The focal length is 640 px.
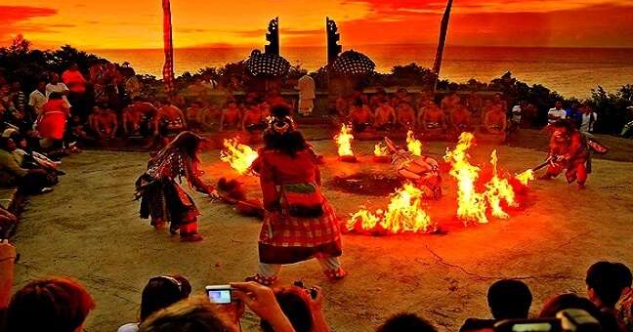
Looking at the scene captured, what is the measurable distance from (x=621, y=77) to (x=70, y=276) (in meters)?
76.6

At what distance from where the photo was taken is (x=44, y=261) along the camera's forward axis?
7310mm

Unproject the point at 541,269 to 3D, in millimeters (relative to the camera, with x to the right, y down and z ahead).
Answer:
(2391, 1104, 6758)

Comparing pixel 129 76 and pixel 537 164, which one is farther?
pixel 129 76

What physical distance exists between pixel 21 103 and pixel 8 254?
38.6 ft

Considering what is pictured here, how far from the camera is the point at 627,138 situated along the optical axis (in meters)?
15.8

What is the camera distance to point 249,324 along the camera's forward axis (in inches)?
219

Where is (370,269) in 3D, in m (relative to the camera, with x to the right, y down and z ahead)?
(0.58, 1.12, 6.83)

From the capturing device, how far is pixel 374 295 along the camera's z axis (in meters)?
6.17

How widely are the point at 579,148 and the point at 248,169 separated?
18.8ft

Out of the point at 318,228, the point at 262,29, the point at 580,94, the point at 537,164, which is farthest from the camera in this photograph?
the point at 580,94

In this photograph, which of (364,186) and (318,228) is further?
(364,186)

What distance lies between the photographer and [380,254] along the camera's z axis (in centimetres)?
729

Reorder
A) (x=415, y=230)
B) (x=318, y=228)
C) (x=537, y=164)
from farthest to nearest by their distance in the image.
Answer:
1. (x=537, y=164)
2. (x=415, y=230)
3. (x=318, y=228)

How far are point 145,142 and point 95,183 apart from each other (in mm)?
3790

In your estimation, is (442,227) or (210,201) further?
(210,201)

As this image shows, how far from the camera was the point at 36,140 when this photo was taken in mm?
12420

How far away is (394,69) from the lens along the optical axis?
83.3 feet

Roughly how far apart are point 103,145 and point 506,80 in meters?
12.3

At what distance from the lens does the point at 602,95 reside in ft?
61.9

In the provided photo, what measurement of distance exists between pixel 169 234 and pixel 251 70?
12.6 m

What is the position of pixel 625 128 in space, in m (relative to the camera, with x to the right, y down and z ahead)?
(7.80, -0.95, 16.03)

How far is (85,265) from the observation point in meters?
7.17
